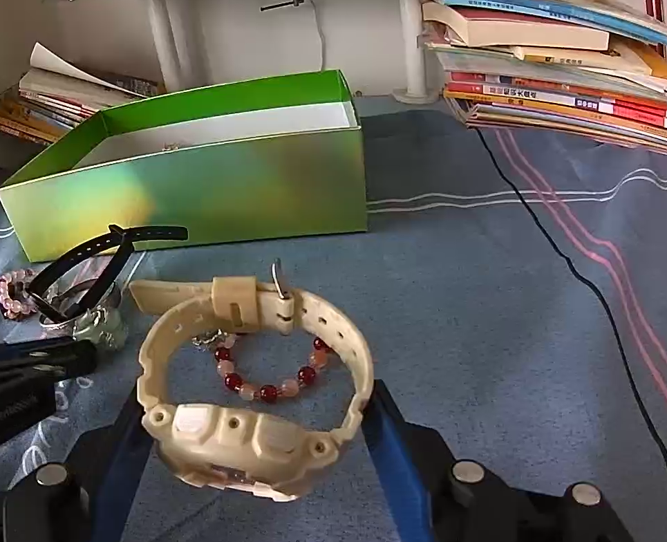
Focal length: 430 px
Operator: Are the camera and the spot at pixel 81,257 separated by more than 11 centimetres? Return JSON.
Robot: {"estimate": true}
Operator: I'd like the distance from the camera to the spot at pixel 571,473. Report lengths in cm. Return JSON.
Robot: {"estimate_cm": 13.9}
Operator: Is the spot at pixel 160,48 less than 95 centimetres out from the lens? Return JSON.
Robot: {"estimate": true}
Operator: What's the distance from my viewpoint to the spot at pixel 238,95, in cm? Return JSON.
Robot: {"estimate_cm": 41.6}
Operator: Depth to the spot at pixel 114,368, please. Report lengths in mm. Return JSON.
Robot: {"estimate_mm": 199}
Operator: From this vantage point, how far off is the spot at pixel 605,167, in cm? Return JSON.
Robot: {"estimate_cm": 34.8}
